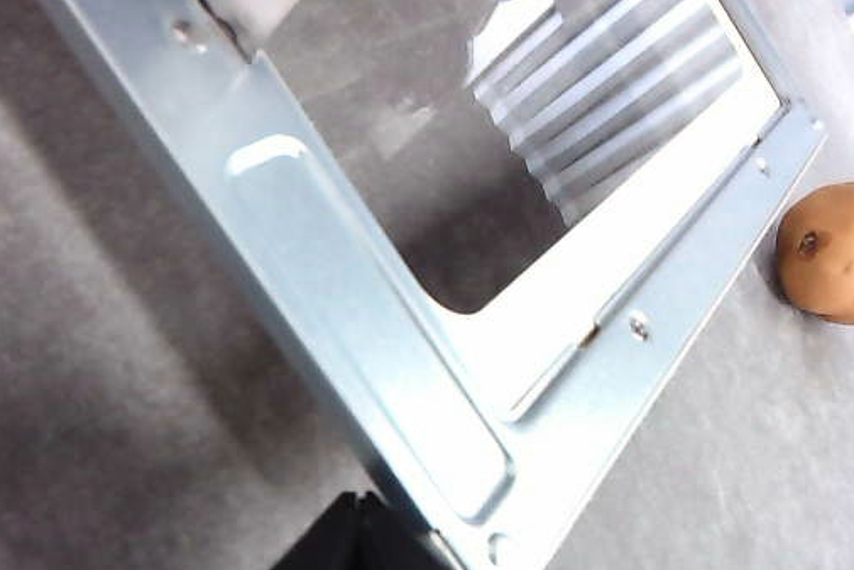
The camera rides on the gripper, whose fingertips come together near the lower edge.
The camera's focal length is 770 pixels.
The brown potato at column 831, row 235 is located 303 mm from the end effector's fingertips.
